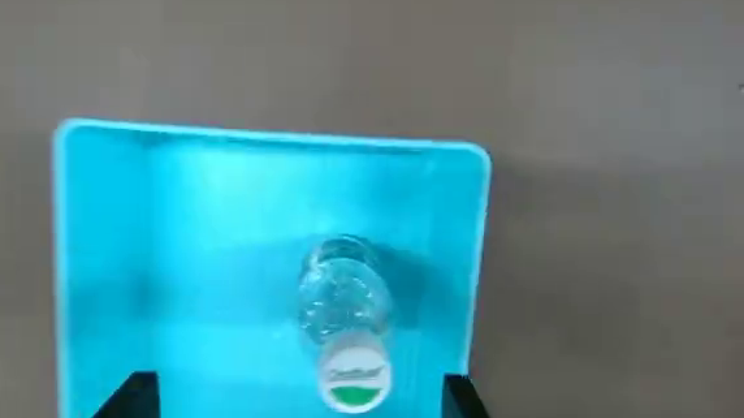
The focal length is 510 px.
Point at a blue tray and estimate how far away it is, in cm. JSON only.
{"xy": [187, 225], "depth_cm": 38.5}
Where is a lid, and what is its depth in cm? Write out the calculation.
Pixel: (355, 367)
Edge pixels: (355, 332), (355, 413)
Span in the image = 413 - 332 = 81 px
Real span ≈ 3.4 cm
Depth = focal length × real span / span in the image = 510 × 3.4 / 81 = 21.4 cm
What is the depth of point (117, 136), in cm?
32.2
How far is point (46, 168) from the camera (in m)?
0.378
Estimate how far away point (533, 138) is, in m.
0.374
